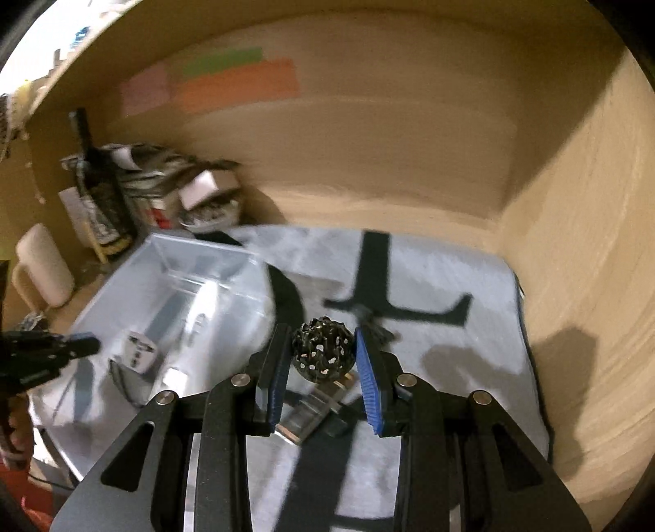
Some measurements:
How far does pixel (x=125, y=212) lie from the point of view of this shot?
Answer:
It's about 30.8 cm away.
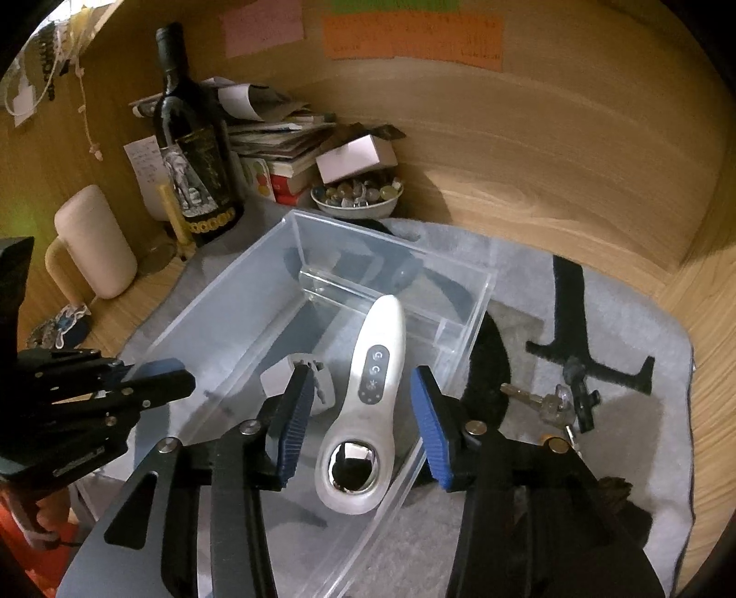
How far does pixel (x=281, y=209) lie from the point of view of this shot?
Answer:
It's about 30.7 cm away.
